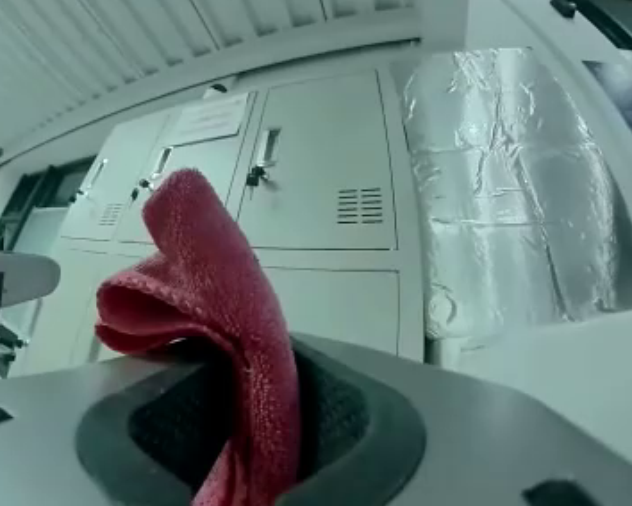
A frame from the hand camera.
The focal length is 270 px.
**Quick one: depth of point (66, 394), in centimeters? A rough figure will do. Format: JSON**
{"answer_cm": 4}

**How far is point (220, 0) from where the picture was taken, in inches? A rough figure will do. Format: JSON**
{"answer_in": 41}

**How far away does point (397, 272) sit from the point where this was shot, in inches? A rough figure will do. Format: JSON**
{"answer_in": 15}

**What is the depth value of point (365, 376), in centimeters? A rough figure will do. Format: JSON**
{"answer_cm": 7}

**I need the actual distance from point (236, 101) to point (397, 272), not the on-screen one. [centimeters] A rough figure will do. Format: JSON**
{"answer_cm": 55}

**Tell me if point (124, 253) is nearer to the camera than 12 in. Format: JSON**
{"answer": false}

